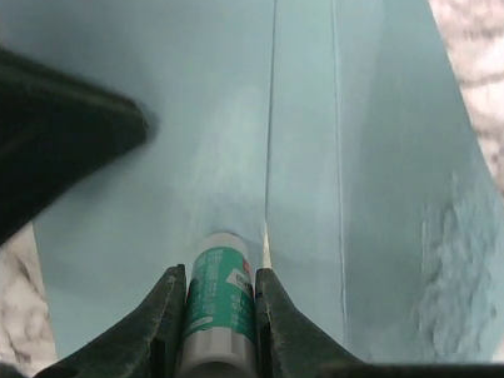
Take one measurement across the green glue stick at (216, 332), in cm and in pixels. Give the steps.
Real size ≈ 1.6 cm
Endpoints: (184, 332), (255, 332)
Apparent size = 255 - 184 = 71 px
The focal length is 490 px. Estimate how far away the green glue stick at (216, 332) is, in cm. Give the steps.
Depth = focal length * real size / apparent size = 490 * 1.6 / 71 = 11.0 cm
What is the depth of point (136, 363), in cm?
7.9
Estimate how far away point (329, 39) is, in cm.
15.6
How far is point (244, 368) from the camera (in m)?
0.101
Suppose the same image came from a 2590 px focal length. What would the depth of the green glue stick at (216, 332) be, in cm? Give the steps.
Depth = focal length * real size / apparent size = 2590 * 1.6 / 71 = 58.4 cm
